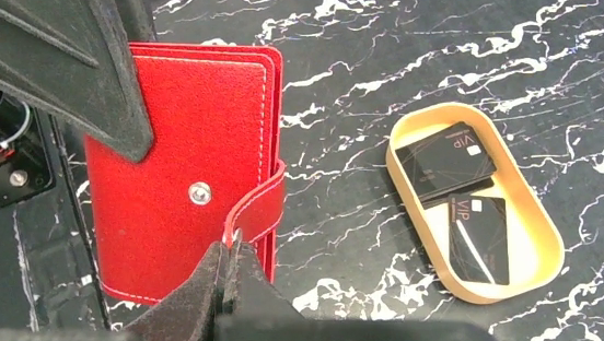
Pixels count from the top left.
Relative to the camera, the surface at 420,259 sits at a depth of 46 centimetres.
Relative to the camera, the surface at 421,12 sits at a depth of 59 centimetres.
Relative to the camera, the surface at 320,314 sits at a depth of 44 centimetres.
Relative to the camera, the surface at 318,137 sits at a depth of 52 centimetres.
Relative to the camera, the surface at 118,174 sits at a depth of 18 centimetres.
Relative to the camera, the surface at 569,14 sits at a depth of 59 centimetres.
The estimated depth of the surface at 3,152 from the camera is 51 centimetres.
As the crow flies, the surface at 320,314 to the surface at 318,137 is 19 centimetres.
